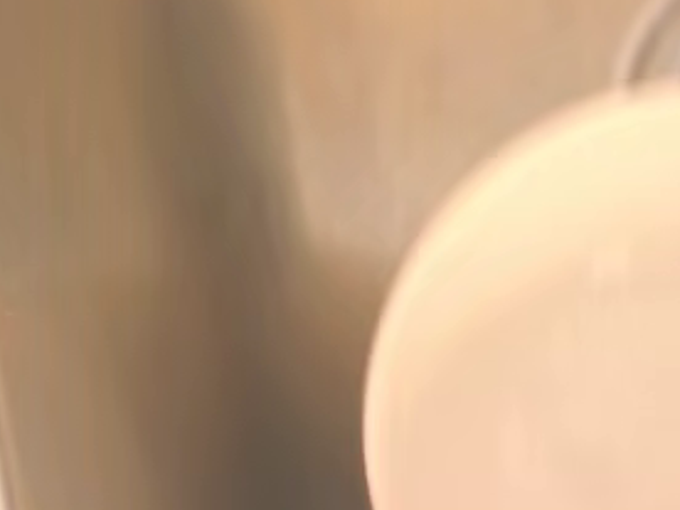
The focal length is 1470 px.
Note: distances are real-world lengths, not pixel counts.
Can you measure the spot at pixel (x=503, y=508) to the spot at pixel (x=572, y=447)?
2.0 centimeters
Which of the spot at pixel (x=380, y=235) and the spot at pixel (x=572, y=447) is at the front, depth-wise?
the spot at pixel (x=572, y=447)
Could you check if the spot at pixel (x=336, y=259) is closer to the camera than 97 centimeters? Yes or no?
yes
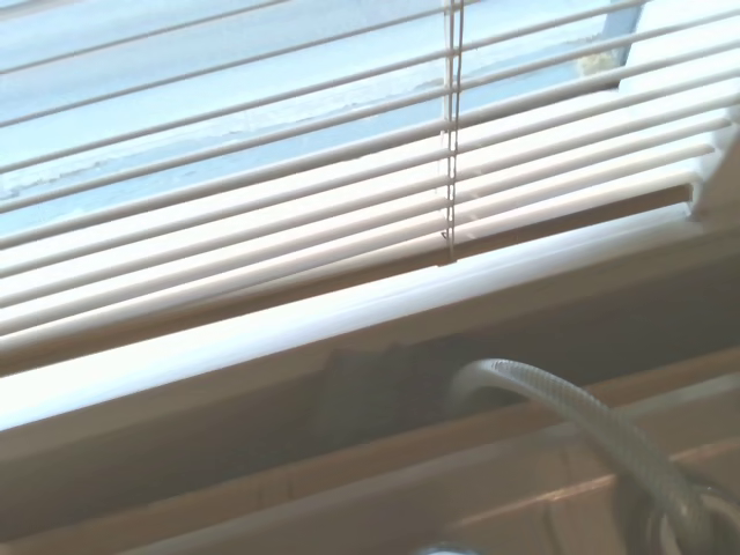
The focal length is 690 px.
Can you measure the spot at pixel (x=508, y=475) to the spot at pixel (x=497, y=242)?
15.7 centimeters
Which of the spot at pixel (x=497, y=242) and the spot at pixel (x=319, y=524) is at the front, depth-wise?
the spot at pixel (x=319, y=524)
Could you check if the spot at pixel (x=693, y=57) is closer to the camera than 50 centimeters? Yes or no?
yes
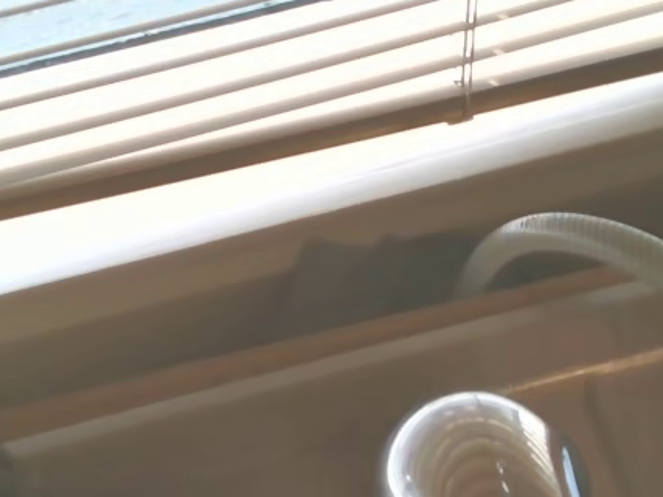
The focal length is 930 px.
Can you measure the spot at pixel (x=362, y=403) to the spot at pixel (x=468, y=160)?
17.7 centimeters
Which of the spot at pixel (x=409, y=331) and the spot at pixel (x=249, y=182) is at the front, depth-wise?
the spot at pixel (x=409, y=331)
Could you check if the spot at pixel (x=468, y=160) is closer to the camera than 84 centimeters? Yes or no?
yes
